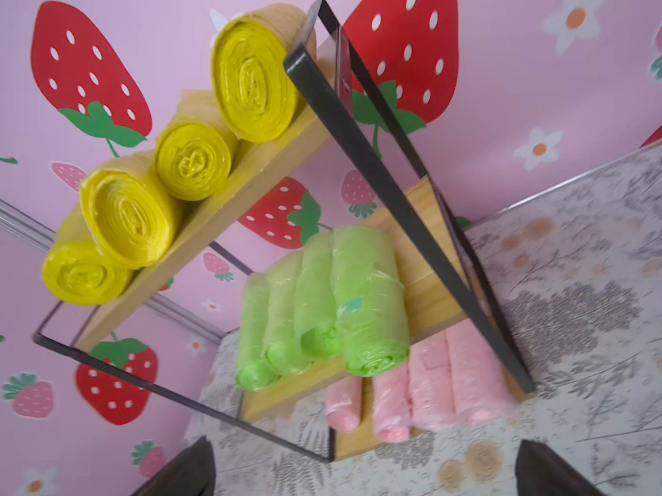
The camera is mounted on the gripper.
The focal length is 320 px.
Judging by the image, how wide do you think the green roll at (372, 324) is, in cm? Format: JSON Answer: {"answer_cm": 5.7}
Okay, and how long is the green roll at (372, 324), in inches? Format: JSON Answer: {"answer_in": 5.5}
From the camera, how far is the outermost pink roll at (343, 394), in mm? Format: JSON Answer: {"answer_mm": 443}
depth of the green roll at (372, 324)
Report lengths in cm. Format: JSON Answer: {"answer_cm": 25.4}
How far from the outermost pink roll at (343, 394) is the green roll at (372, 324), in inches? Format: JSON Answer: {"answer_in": 8.8}
